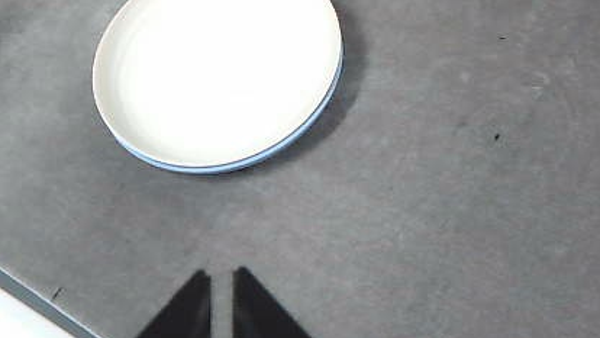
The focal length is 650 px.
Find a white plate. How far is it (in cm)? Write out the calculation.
Pixel: (218, 63)
Endpoints: (104, 121), (332, 7)
Size in the image = √((332 − 104)² + (121 − 7)²) = 255 px
Actual size ≈ 19.9 cm
Depth = focal length × actual size ÷ size in the image = 650 × 19.9 ÷ 255 = 50.7 cm
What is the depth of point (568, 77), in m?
0.459
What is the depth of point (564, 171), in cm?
42.4
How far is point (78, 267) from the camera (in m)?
0.480
